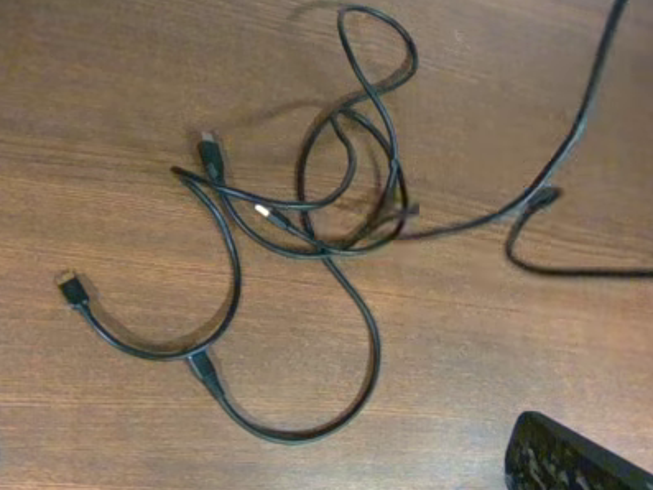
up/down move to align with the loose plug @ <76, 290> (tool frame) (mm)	131 down
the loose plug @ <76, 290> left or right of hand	left
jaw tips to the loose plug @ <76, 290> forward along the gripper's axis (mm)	271
